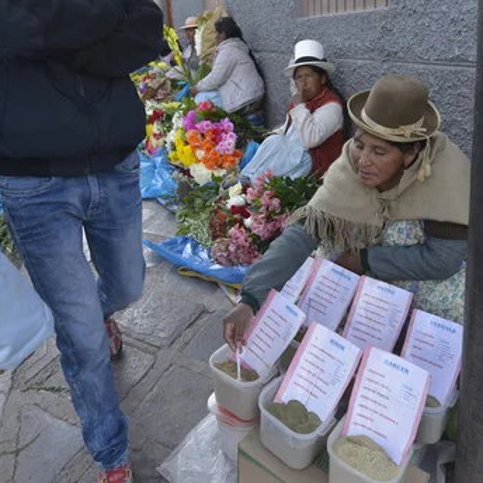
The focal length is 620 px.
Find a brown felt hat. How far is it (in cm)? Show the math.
Location: (396, 110)
Opposite edges: (348, 103), (440, 115)
Size in the image = sqrt((440 - 348)^2 + (115 - 103)^2) = 93 px
True size: about 25.7 cm
Distance from the camera = focal length * true size / size in the image = 620 * 25.7 / 93 = 171.3 cm
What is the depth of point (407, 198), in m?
1.826
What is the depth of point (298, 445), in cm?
148.7
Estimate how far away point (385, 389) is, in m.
1.454
